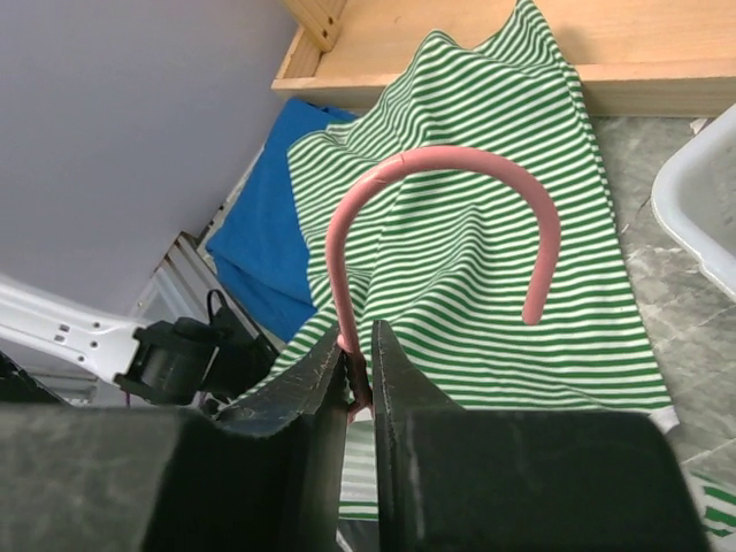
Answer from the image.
Question: How much distance lies between the point at (293, 44) and the point at (567, 205), point to point? (in millimeters)
Answer: about 463 mm

Question: Identify whichever of the point at (324, 193) and the point at (615, 340) lies farther from the camera.
Answer: the point at (324, 193)

Question: Between the point at (657, 278) and the point at (206, 186), which is at greater depth?
Answer: the point at (206, 186)

Question: What's the z-distance of the point at (239, 199) from the camera? (in millimeters)
Answer: about 642 mm

Question: Give me the depth of the point at (293, 44). (in millimeters)
Answer: about 643 mm

Question: the depth at the point at (567, 205)? (in millimeters)
Answer: about 397 mm

Question: dist the point at (206, 186) to the point at (324, 193)? (in millimeters)
Answer: about 292 mm

